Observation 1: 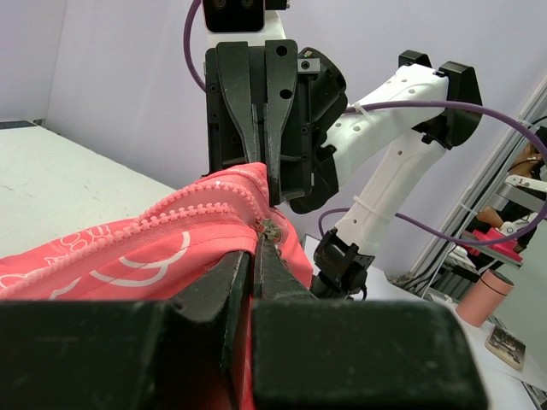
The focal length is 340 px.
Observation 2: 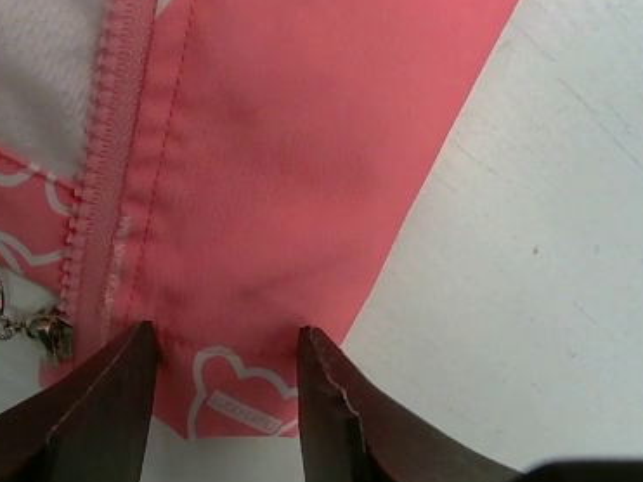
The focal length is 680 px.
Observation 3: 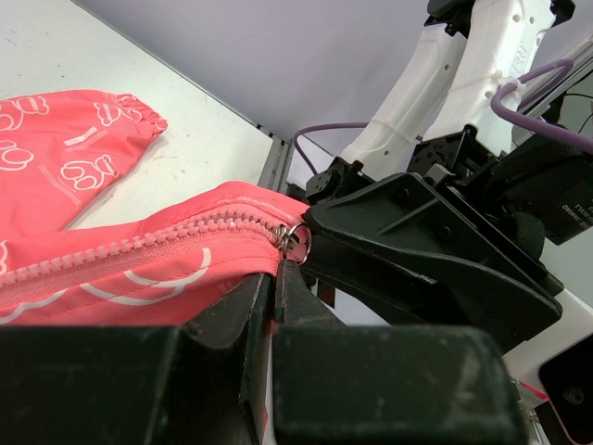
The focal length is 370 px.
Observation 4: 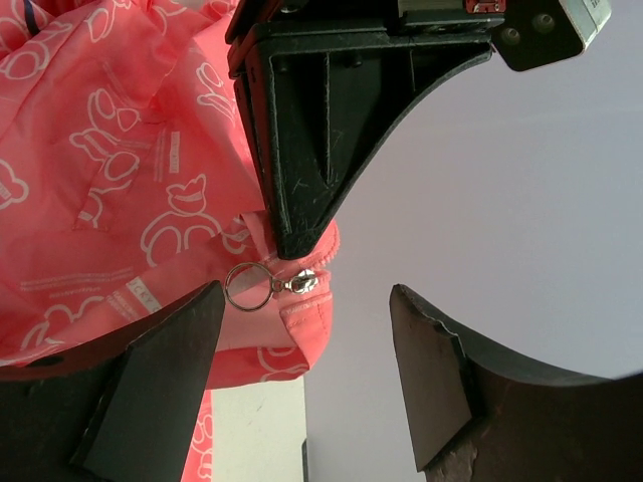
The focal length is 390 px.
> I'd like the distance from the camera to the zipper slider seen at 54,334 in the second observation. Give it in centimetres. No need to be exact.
15 cm
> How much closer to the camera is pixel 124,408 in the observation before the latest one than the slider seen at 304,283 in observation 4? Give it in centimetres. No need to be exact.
14 cm
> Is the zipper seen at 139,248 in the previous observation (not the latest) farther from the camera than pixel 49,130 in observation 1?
no
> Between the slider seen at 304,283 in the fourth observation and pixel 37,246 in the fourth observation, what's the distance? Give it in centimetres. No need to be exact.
14 cm
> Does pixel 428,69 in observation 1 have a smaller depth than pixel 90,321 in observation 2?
no
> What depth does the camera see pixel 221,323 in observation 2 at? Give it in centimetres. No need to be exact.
15 cm
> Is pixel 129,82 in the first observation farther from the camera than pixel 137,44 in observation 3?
yes
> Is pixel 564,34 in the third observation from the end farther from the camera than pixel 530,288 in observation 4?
no
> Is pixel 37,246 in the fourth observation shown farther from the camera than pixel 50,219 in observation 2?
yes
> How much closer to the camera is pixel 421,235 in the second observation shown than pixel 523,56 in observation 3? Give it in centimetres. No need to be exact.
17 cm
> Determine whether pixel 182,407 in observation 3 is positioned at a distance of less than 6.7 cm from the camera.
yes
